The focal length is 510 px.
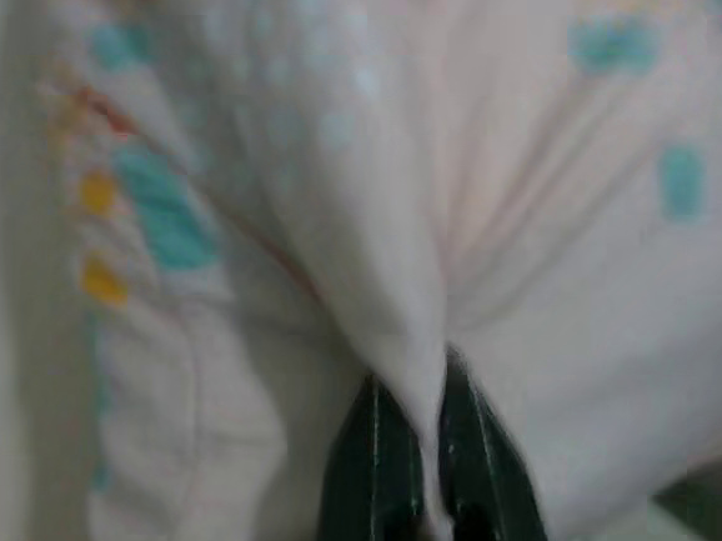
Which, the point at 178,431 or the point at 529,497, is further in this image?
the point at 178,431

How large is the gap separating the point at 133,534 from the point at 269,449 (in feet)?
0.100

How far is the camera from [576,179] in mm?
101

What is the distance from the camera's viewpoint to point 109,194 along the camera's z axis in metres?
0.102

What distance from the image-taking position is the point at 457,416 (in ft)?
0.261

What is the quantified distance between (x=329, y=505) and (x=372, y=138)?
53mm

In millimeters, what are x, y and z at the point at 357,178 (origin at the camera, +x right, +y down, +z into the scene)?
(0, -14, 75)

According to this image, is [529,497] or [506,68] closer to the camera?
[529,497]

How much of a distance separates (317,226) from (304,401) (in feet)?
0.123

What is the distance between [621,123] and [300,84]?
6.6 cm

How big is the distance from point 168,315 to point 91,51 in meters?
0.054

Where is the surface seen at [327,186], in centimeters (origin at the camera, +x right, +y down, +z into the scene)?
(-0.5, -1.2, 7.7)

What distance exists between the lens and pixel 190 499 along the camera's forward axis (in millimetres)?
97

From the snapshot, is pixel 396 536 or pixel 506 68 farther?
pixel 506 68

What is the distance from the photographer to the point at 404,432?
0.260 feet

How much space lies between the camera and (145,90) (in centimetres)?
9.9

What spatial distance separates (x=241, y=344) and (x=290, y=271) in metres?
0.018

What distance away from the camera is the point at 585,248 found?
0.341 feet

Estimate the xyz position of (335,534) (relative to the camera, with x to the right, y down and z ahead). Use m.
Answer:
(-0.003, 0.035, 0.068)

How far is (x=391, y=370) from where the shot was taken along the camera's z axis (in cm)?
8.1

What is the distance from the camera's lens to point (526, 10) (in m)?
0.102
